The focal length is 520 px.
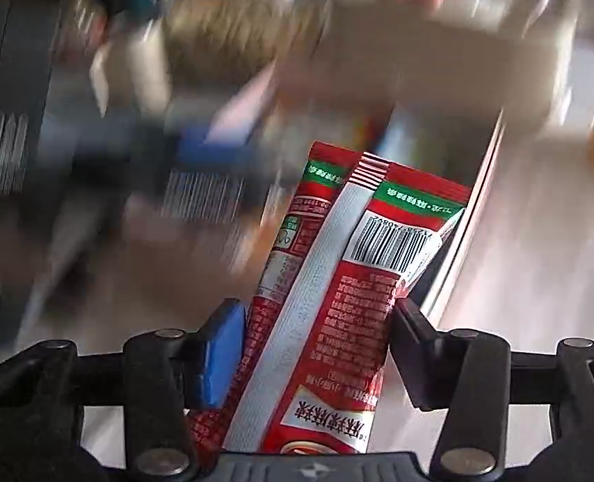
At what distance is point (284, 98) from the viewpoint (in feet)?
1.430

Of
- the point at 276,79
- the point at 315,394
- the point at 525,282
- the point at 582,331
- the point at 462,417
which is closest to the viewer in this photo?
the point at 462,417

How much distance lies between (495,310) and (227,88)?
60.8cm

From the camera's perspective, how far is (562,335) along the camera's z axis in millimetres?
301

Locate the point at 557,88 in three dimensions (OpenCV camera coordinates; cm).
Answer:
(23.9, -13.6, 41.8)

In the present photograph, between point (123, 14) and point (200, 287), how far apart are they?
0.632m

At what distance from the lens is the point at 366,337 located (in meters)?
0.126

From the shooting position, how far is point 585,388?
7.0cm

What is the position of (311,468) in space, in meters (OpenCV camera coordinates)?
(0.002, 0.028, 0.059)

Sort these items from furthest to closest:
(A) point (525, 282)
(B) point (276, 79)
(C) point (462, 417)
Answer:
(B) point (276, 79) > (A) point (525, 282) > (C) point (462, 417)

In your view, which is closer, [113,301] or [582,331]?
[582,331]

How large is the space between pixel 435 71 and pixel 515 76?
0.244ft

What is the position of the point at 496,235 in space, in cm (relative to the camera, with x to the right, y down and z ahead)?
(14.7, -0.2, 36.5)

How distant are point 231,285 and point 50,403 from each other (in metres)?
0.227

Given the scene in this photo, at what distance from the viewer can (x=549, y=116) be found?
1.431ft

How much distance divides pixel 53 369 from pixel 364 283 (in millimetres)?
80

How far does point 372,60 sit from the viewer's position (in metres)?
0.468

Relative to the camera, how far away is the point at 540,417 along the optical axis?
0.263m

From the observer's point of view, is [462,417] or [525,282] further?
[525,282]

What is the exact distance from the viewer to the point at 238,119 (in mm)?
405

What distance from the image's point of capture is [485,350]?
0.089m

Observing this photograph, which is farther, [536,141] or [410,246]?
[536,141]

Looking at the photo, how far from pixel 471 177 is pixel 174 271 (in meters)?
0.227
